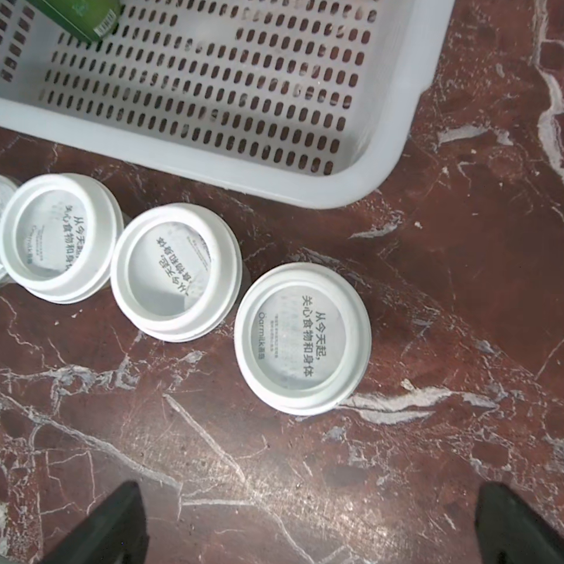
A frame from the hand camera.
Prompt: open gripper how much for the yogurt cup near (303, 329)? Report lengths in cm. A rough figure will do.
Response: 7

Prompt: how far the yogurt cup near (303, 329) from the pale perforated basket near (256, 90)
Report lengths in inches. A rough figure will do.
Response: 7

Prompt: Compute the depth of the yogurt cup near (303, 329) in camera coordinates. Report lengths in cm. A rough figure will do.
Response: 21

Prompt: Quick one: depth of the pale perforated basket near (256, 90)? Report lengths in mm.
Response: 295

